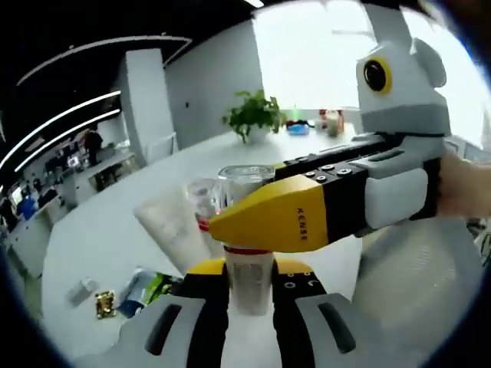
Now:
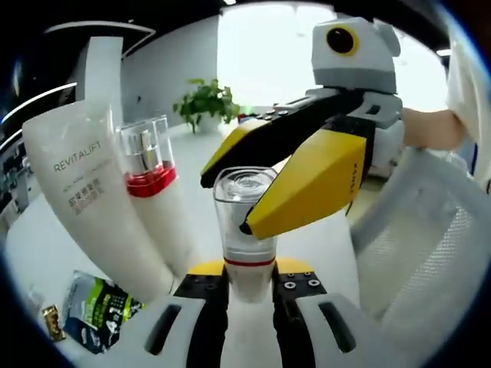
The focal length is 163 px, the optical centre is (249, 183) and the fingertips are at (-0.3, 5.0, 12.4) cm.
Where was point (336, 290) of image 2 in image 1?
[336, 291]
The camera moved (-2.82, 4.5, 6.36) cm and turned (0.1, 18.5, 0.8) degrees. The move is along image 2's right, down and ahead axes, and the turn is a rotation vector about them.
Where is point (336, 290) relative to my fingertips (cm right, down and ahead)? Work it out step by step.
In image 1: (336, 291)
Lens distortion: too large to triangulate
Depth: about 13.2 cm
Right of the camera: about 9.7 cm
Down from the camera: about 11.9 cm
From the fingertips = (right, down, depth) - fingertips = (9.7, 11.9, 13.2) - (-0.3, 5.0, 12.4) = (10.0, 6.9, 0.8) cm
Between the fingers? no
